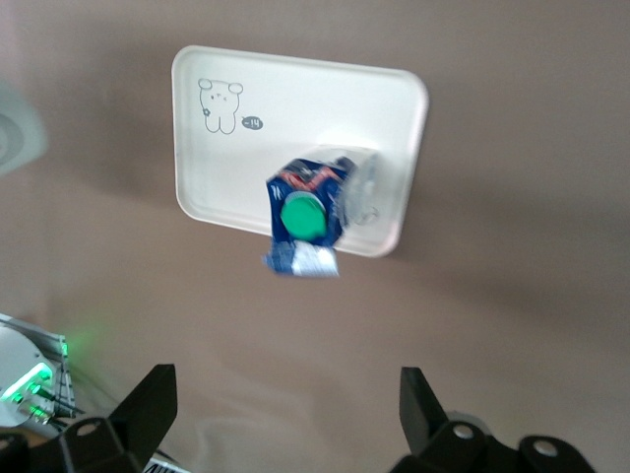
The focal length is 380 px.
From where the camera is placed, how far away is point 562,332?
46.9cm

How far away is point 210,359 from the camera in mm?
645

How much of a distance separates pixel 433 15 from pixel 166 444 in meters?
0.867

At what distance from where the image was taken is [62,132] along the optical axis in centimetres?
55.1

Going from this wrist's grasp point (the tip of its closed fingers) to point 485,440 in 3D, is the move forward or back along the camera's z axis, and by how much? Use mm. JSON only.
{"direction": "back", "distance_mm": 63}

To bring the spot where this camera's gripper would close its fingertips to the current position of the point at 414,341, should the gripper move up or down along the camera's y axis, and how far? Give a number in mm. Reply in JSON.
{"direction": "down", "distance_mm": 84}

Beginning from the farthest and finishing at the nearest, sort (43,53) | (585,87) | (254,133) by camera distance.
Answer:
(43,53), (254,133), (585,87)

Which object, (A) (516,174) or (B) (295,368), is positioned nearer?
(A) (516,174)

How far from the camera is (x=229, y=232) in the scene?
0.540 m

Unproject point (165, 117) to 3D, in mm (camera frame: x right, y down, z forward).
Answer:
(-200, -159, 500)

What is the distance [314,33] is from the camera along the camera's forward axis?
417mm

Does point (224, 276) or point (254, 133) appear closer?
point (254, 133)

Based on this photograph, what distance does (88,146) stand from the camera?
21.61 inches

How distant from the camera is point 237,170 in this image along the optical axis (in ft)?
1.643

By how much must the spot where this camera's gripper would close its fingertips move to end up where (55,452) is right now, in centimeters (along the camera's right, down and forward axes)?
(-5.9, -0.3, -6.3)

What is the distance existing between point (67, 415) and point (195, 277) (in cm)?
53.9

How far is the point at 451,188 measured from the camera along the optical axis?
0.439m

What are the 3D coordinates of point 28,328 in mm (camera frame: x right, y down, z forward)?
(-572, 179, 745)

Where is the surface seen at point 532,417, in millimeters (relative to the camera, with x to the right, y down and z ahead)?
(299, 249, 525)

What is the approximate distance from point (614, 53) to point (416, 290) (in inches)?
12.51

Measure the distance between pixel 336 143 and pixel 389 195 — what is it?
0.089 meters

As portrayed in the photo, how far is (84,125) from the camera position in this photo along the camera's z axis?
1.763 ft

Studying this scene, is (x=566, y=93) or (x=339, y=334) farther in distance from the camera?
(x=339, y=334)

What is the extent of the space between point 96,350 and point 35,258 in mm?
200

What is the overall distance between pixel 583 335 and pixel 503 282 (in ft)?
0.389

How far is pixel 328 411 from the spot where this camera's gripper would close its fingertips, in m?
0.508

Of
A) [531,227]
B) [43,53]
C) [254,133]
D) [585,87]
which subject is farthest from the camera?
[43,53]
